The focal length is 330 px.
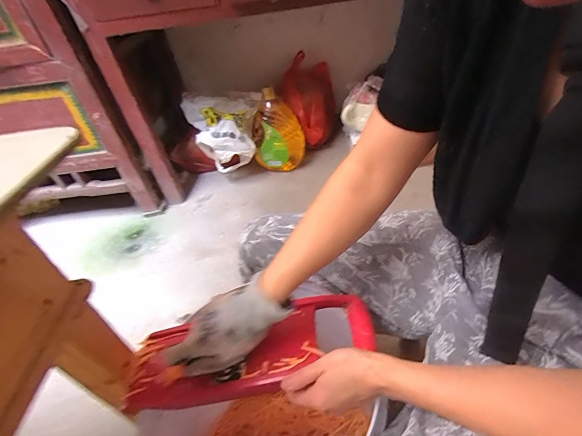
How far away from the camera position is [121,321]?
3.139 ft

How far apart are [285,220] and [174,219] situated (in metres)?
0.91

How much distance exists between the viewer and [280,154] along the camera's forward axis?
1347 mm

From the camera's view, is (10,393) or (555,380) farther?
(10,393)

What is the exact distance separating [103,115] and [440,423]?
1.23 meters

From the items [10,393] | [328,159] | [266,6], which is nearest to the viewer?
[10,393]

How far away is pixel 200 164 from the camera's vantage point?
1517mm

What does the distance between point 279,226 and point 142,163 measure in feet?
3.15

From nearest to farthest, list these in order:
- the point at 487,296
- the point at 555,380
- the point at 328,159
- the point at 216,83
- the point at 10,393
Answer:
1. the point at 555,380
2. the point at 10,393
3. the point at 487,296
4. the point at 328,159
5. the point at 216,83

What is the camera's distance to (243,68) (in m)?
1.48

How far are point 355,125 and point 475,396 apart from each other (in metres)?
1.10

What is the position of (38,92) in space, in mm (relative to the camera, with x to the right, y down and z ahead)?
(-745, -375, 1056)

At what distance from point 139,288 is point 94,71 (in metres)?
0.67

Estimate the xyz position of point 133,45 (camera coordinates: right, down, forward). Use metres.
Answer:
(-0.578, -0.642, 1.286)

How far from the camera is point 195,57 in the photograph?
5.007ft

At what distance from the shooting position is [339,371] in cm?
34.7

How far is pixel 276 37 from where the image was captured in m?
1.46

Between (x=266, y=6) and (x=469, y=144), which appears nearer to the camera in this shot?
(x=469, y=144)

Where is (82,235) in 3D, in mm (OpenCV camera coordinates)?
(-714, 61, 1211)

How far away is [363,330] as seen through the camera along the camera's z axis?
405mm

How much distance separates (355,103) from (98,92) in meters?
0.85

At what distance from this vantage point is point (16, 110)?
1096 millimetres

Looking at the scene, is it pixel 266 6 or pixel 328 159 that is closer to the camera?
pixel 266 6
